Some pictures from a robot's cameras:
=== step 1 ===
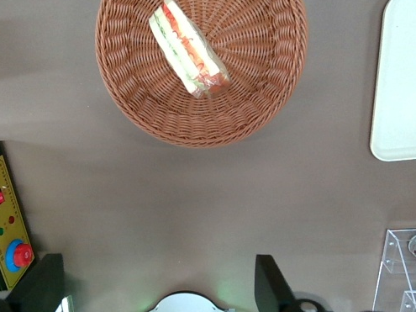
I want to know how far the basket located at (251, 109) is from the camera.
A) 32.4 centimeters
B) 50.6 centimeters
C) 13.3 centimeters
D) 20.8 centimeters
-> B)
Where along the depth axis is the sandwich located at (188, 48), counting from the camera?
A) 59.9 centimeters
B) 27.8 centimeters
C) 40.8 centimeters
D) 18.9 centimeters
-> C)
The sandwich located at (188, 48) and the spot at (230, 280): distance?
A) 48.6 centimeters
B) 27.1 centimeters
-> A)
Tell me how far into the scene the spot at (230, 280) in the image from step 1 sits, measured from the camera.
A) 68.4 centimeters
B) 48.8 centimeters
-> A)
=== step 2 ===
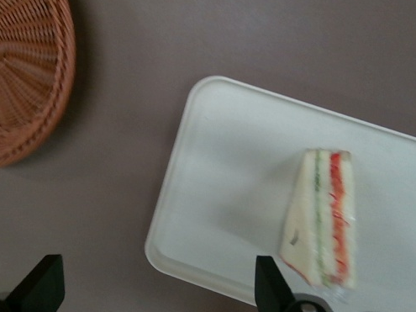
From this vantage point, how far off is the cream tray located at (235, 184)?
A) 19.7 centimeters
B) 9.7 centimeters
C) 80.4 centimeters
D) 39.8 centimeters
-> D)
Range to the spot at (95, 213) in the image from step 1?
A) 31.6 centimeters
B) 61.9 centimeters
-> B)
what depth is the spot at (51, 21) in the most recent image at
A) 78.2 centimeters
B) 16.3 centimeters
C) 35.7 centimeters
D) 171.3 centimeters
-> C)
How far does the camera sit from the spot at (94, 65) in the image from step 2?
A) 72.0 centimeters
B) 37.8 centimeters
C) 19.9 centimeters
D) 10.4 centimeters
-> B)
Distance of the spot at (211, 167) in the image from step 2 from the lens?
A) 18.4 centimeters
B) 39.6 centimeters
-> B)
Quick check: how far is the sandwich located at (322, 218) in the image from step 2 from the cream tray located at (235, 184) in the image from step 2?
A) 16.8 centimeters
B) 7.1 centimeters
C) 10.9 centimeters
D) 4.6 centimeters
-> C)
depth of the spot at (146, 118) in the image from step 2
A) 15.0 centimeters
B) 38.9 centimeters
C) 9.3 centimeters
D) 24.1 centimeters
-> B)
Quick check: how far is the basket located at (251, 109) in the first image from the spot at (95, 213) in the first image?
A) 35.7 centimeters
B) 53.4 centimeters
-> A)
